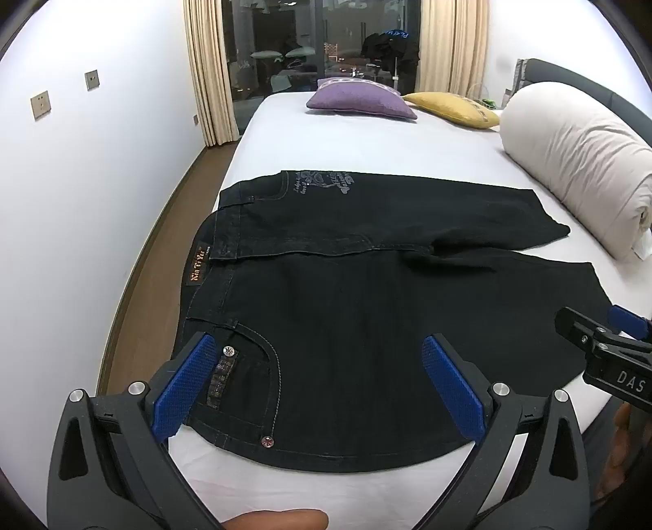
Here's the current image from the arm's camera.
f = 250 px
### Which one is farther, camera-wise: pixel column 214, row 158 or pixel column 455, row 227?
Pixel column 214, row 158

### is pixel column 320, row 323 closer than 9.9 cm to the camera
No

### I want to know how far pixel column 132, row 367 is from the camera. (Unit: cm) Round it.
82 cm

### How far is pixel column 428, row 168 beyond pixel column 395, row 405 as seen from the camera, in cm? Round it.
32 cm

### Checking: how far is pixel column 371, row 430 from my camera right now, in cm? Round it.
16 cm

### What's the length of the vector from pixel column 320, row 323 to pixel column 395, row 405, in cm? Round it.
10 cm

